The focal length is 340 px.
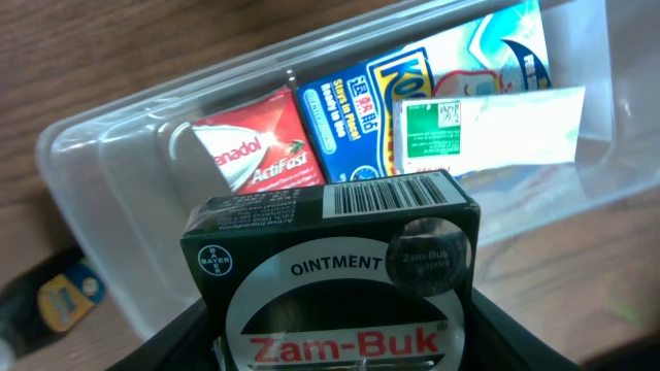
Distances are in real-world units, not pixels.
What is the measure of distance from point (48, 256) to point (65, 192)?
0.15 metres

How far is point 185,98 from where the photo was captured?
24.6 cm

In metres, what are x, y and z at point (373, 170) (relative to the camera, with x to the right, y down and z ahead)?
(0.029, -0.011, 0.239)

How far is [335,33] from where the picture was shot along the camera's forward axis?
0.24 m

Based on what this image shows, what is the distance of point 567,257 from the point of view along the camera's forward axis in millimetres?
309

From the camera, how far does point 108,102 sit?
0.796 ft

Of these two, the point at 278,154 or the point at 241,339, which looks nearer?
the point at 241,339

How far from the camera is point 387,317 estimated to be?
0.07 m

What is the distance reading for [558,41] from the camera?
0.738ft

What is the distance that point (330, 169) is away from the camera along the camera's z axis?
0.770ft

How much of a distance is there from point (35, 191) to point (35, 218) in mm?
23

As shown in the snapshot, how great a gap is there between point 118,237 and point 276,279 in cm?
15.7

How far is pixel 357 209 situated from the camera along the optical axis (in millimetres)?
72

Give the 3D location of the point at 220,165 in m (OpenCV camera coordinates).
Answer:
(-0.073, -0.013, 0.217)

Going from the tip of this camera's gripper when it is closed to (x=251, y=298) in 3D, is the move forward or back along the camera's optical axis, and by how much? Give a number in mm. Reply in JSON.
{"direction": "back", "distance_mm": 22}

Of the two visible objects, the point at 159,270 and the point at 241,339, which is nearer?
the point at 241,339

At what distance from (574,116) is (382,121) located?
0.12 metres

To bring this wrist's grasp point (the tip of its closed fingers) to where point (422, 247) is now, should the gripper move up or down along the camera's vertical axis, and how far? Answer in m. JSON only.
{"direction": "up", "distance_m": 0.021}

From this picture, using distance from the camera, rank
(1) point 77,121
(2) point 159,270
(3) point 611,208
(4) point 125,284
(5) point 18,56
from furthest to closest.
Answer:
(3) point 611,208, (5) point 18,56, (2) point 159,270, (4) point 125,284, (1) point 77,121

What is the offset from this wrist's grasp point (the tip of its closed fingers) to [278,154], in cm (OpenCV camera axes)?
(-3.4, -5.5, 12.3)

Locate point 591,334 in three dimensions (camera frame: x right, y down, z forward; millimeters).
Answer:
(262, 150, 335)

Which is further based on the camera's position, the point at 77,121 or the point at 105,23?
the point at 105,23

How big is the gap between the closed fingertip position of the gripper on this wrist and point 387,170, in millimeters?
157

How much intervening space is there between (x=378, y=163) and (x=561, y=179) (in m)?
0.12

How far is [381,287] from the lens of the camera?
0.07 m

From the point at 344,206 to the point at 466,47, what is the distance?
0.20m

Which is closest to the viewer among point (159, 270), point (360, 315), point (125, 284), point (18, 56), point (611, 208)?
point (360, 315)
